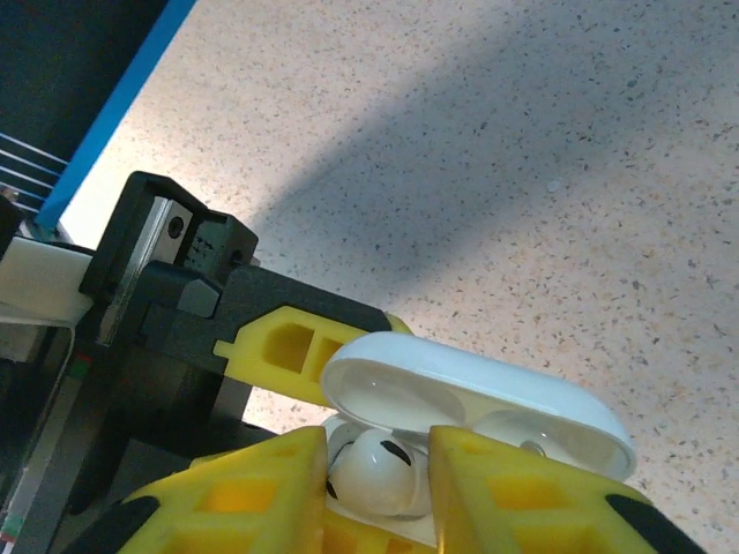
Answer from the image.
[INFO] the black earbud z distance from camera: not in view
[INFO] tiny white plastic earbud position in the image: [370, 461]
